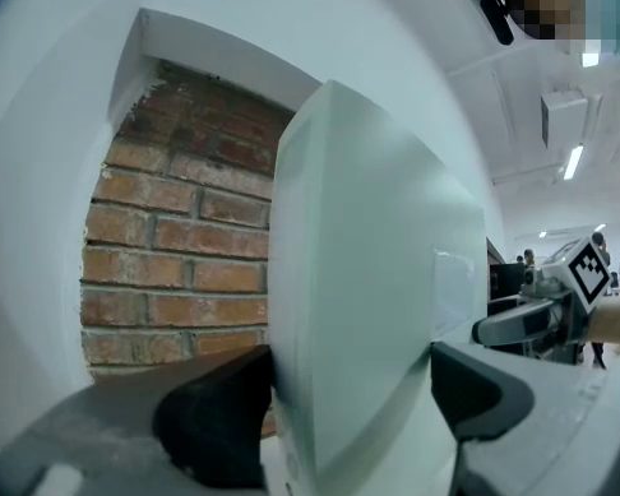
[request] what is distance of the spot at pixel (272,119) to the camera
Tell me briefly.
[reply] Roughly 38.5 cm from the viewpoint.
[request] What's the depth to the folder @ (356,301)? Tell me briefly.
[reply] That's 7.5 cm.
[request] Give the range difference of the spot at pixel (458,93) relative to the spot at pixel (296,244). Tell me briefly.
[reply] Around 116.4 cm deeper.
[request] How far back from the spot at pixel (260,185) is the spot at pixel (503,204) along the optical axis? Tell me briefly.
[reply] I'd say 191.4 cm.
